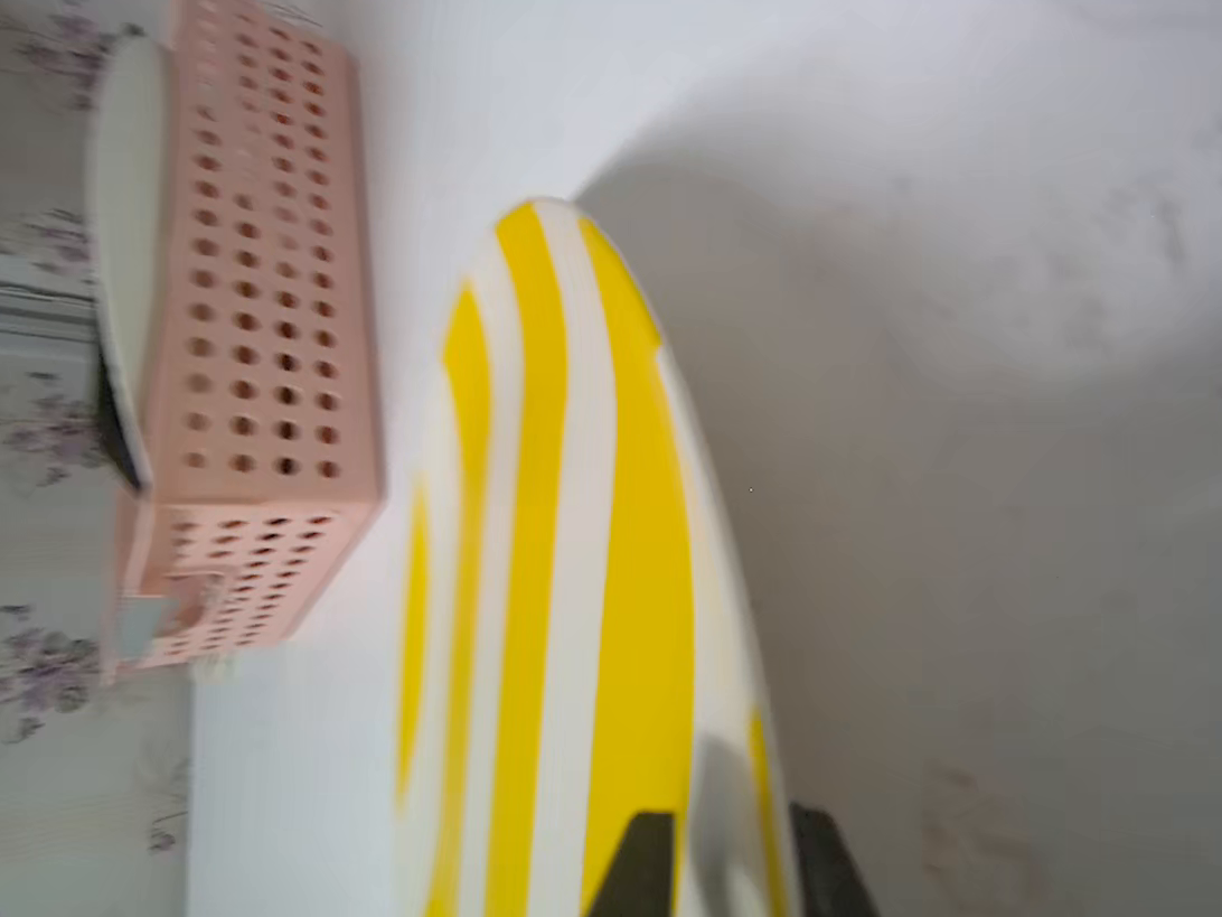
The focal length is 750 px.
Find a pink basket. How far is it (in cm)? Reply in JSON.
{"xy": [255, 512], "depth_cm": 29.0}
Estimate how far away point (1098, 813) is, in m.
0.099
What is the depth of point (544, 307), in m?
0.174
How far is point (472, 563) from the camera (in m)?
0.206
